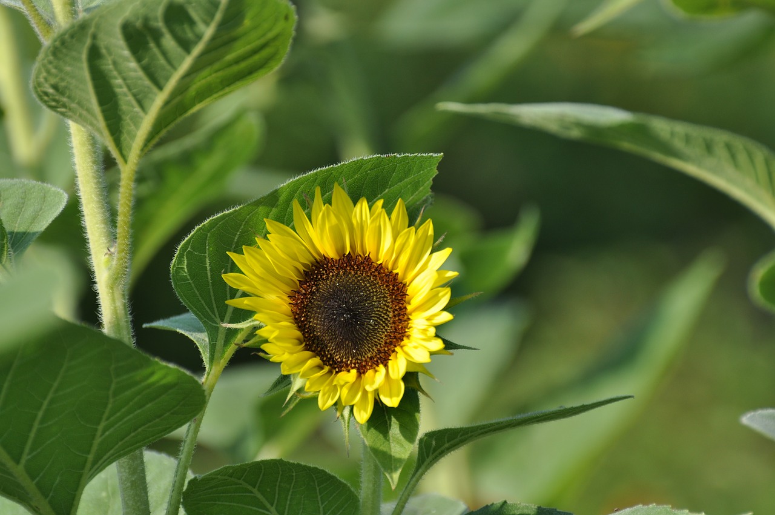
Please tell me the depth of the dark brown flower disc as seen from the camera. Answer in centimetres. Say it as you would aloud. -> Fifty-seven centimetres
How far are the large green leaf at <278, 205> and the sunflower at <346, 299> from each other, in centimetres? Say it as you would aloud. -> Six centimetres
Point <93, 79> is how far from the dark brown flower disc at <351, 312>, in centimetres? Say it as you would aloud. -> Sixteen centimetres
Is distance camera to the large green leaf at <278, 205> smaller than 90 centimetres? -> Yes
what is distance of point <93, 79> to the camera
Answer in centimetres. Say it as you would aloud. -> Fifty centimetres
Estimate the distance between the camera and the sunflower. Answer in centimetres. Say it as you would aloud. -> Fifty-seven centimetres
